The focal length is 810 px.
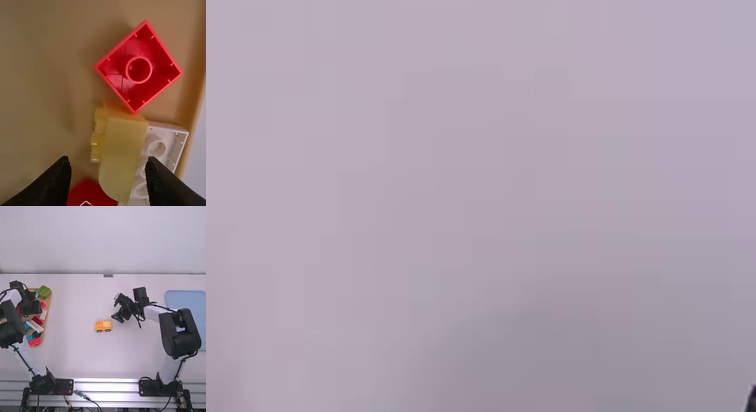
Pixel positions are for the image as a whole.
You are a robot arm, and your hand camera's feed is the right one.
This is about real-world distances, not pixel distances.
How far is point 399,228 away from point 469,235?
0.048 ft

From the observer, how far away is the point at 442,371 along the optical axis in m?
0.16

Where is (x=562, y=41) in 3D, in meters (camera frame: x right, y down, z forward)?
(0.018, -0.037, 0.185)

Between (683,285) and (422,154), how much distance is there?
5.9 centimetres

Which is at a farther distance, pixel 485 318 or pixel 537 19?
pixel 537 19

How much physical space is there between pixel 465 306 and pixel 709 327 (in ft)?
0.16

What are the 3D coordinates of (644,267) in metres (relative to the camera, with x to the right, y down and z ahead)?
(0.032, 0.012, 0.172)

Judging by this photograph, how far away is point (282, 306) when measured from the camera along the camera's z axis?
16.4cm

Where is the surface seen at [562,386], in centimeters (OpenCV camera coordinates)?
(1.5, 3.5, 16.4)

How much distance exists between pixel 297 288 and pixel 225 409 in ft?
0.09

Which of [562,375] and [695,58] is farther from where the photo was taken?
[695,58]

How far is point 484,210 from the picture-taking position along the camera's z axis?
17.3cm

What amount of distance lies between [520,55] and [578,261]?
48mm

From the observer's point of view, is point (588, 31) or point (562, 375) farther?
point (588, 31)

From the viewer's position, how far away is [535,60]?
7.22 inches

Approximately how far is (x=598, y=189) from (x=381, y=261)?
1.89 inches

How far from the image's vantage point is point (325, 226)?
0.556 ft

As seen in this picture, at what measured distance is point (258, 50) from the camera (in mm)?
180

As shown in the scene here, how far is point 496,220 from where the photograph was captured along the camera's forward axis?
0.17 m

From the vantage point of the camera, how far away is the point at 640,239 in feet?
0.57

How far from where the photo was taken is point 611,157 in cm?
17.8
